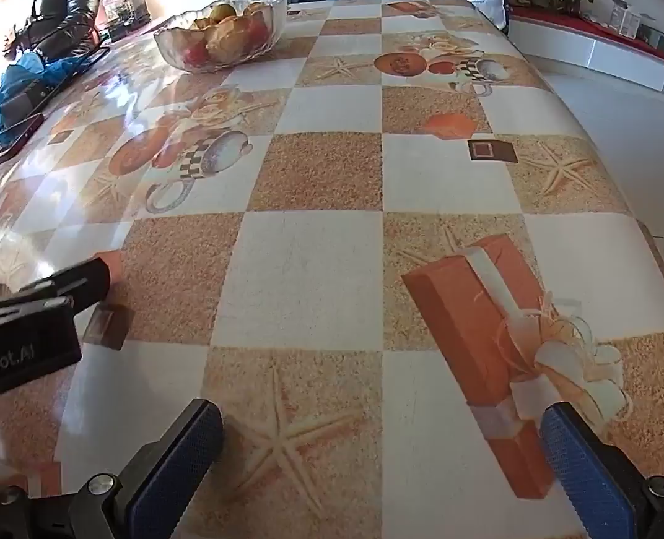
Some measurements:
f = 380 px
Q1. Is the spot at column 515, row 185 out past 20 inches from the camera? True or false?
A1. false

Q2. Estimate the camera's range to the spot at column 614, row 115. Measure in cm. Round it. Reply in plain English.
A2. The spot at column 614, row 115 appears at a camera distance of 99 centimetres.

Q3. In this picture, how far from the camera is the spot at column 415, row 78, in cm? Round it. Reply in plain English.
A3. The z-distance from the camera to the spot at column 415, row 78 is 25 centimetres.

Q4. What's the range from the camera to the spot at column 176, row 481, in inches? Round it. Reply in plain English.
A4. The range from the camera to the spot at column 176, row 481 is 3 inches.

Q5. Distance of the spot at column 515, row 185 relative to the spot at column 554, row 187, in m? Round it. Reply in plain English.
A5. As the crow flies, the spot at column 554, row 187 to the spot at column 515, row 185 is 0.02 metres.

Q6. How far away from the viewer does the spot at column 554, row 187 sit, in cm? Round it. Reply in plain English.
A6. The spot at column 554, row 187 is at a depth of 17 centimetres.

